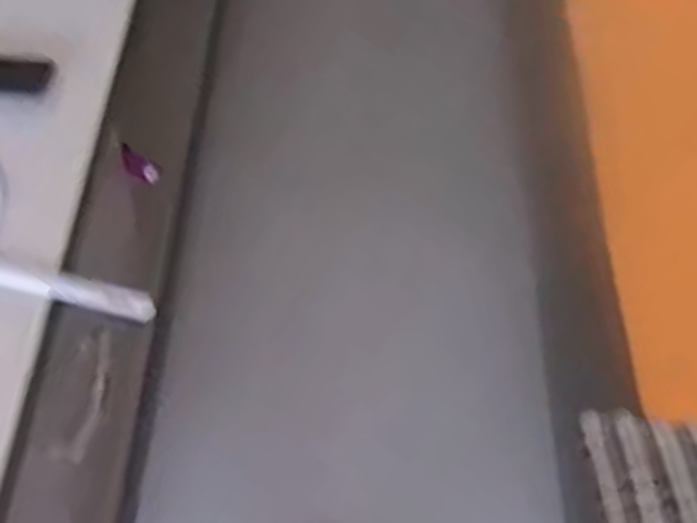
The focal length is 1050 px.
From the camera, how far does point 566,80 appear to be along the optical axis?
37.74 inches

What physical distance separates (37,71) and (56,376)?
0.753 feet

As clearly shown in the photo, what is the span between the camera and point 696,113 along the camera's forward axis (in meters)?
0.912

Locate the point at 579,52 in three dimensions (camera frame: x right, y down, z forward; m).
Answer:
(0.204, -0.187, 0.957)

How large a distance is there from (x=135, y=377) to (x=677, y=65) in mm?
557

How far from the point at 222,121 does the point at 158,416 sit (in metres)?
0.409

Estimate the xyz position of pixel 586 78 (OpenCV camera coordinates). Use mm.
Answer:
(207, -162, 944)

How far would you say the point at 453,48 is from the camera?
1596mm

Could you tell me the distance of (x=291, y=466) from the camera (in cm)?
107.0

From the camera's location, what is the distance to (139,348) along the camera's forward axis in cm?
98.9

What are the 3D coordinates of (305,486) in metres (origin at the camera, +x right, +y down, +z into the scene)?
(-0.044, 0.222, 1.066)

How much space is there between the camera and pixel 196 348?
109.2 cm

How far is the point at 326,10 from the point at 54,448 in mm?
1114

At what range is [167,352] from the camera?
1070 millimetres

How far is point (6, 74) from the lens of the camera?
0.736 m

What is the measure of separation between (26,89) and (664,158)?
1.694 feet

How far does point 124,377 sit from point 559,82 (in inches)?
18.82

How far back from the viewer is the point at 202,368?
1083 mm
